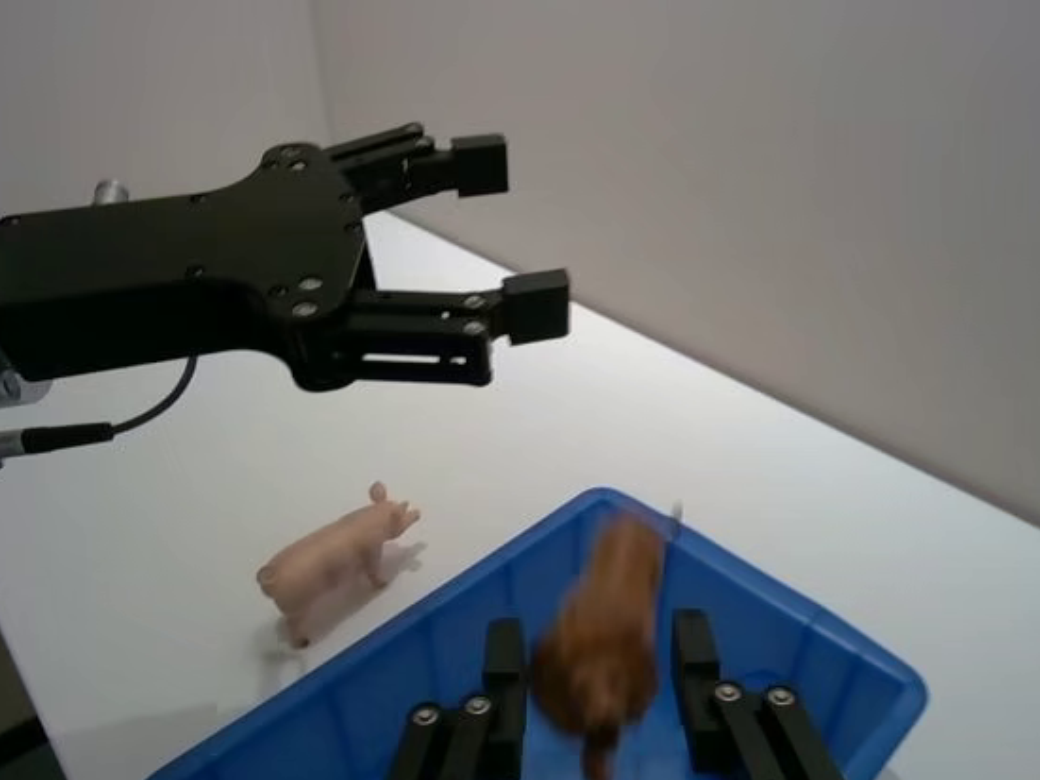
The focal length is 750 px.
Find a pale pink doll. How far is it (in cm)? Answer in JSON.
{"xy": [336, 559], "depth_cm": 37.6}
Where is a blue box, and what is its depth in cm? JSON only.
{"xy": [355, 658], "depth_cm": 29.0}
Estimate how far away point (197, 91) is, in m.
0.820
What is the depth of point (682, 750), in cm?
33.8
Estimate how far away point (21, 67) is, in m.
0.715
